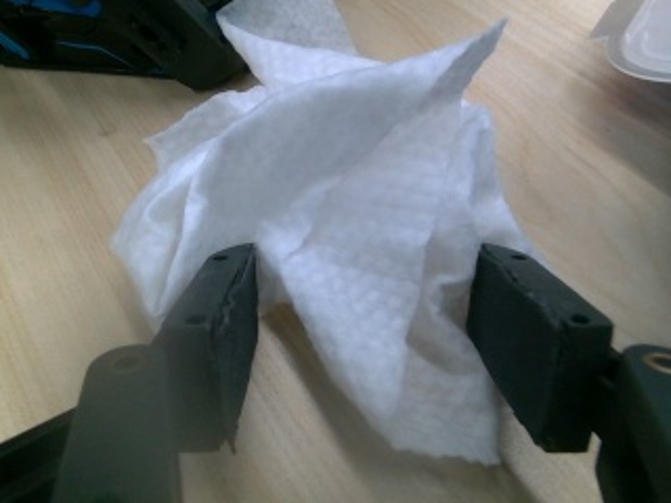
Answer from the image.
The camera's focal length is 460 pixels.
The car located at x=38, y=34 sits 15cm from the camera.
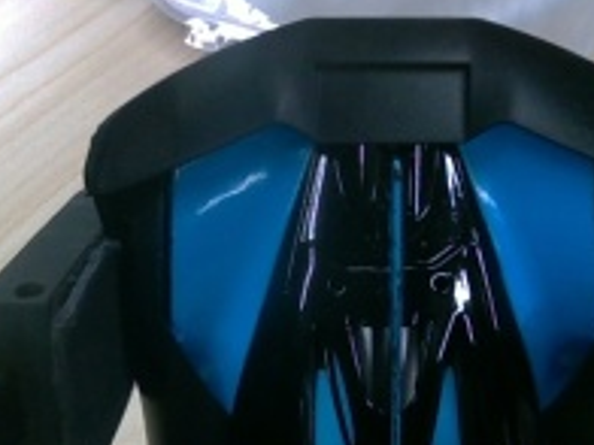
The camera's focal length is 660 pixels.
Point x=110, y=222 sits 8cm from the camera.
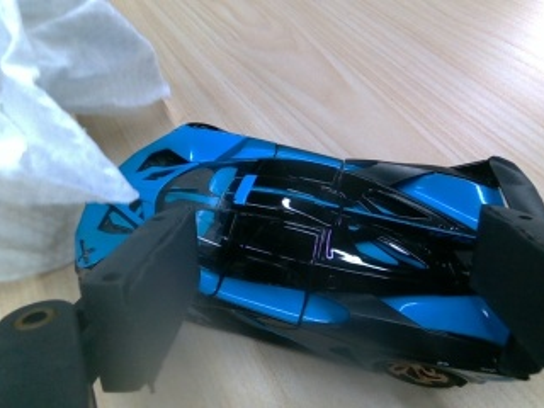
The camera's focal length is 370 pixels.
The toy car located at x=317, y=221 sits 10cm from the camera.
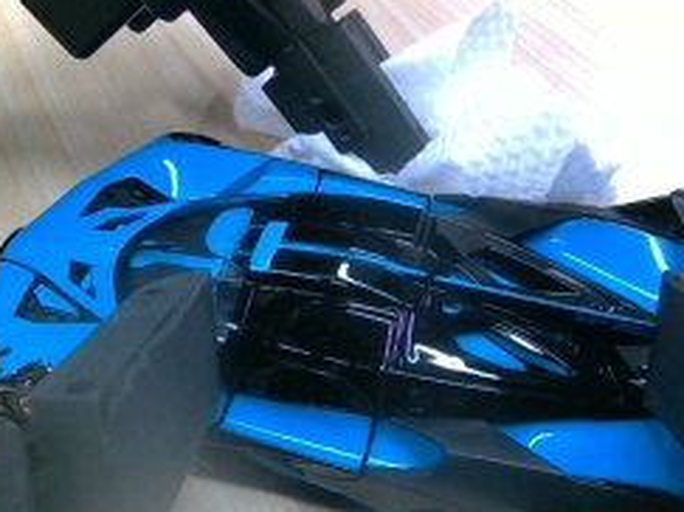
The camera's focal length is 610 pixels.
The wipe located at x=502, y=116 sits 14cm from the camera.
